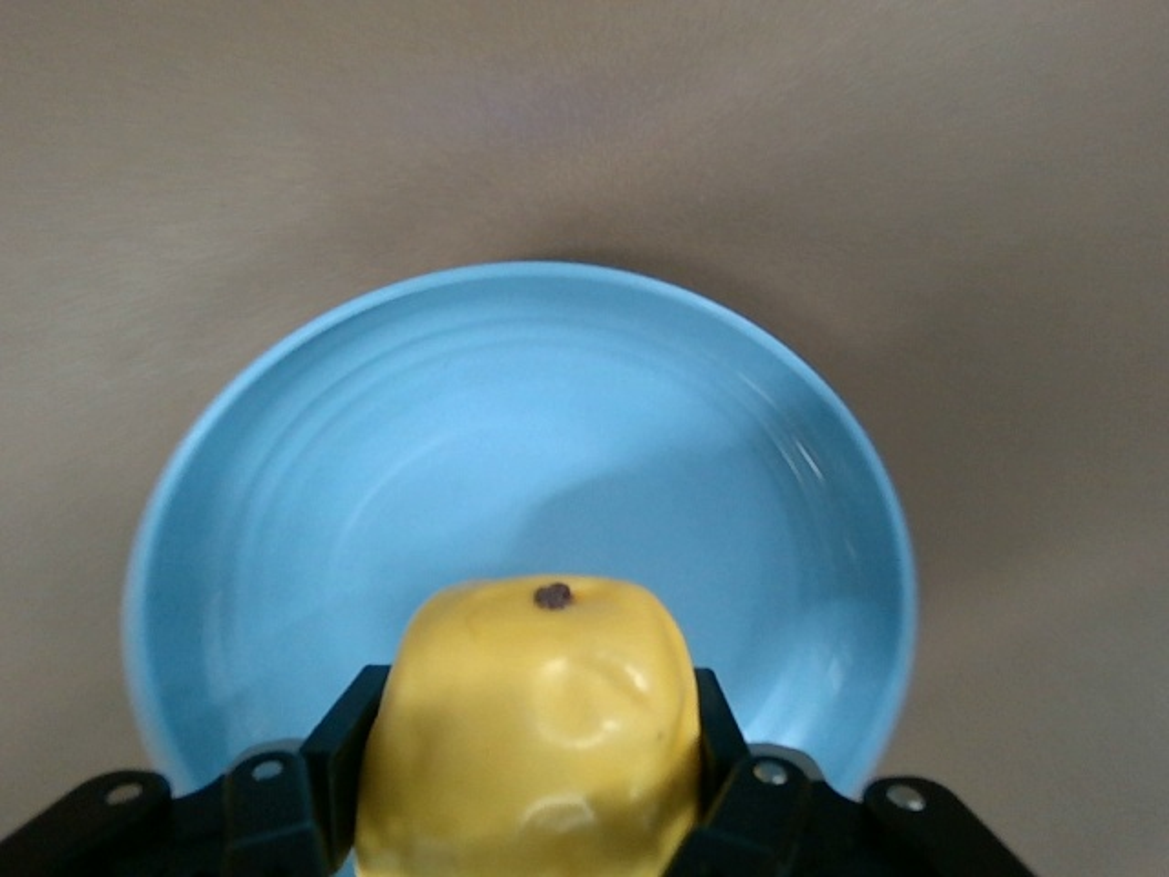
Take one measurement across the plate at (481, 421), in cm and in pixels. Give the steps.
Actual span ≈ 19.6 cm
Opposite edges: (139, 528), (904, 526)
Span in the image = sqrt((904 - 139)^2 + (528 - 526)^2) = 765 px
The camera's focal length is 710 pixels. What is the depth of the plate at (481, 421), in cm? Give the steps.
Distance = focal length * actual span / span in the image = 710 * 19.6 / 765 = 18.2 cm
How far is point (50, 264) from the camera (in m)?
0.180
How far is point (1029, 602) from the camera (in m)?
0.222
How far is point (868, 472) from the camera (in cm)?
18.7
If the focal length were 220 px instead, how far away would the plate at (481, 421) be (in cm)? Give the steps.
Distance = focal length * actual span / span in the image = 220 * 19.6 / 765 = 5.6 cm
